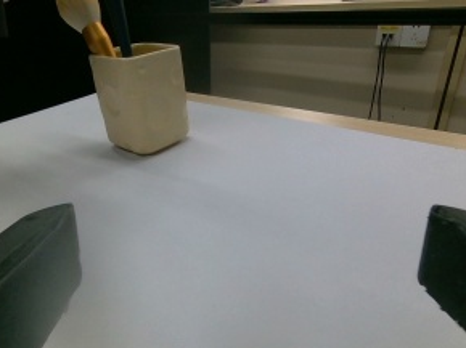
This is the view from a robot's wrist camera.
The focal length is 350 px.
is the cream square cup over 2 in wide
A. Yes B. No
A. Yes

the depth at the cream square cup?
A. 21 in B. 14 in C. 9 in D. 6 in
B. 14 in

